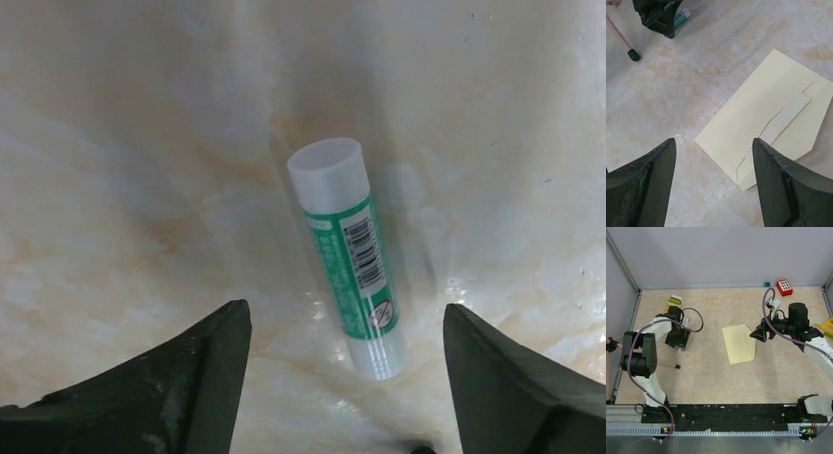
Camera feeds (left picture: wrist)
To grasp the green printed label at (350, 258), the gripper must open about 1.7 cm.
